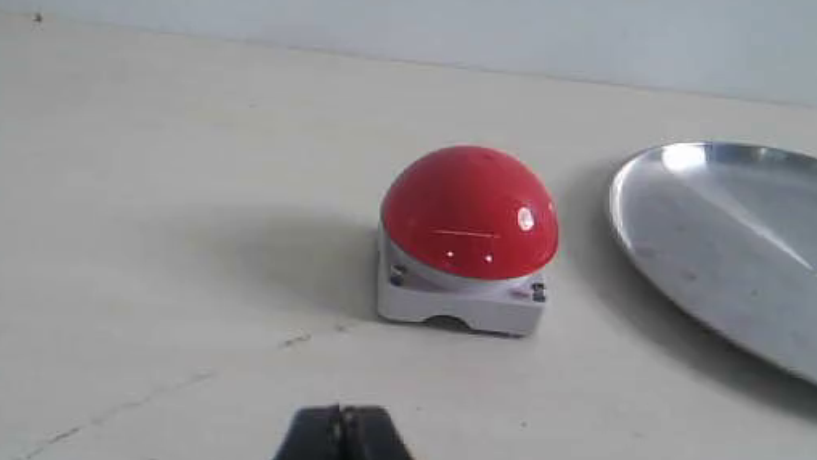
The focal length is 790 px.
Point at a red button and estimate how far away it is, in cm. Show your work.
Pixel: (468, 214)
Endpoints: (379, 226), (556, 249)
Apparent size = √((556 − 379)² + (249 − 226)²) = 178 px
Physical size ≈ 8.9 cm
Depth = focal length × physical size ÷ apparent size = 790 × 8.9 ÷ 178 = 39.5 cm
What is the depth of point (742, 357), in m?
0.410
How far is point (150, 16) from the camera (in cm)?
67.2
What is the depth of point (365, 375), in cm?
37.3
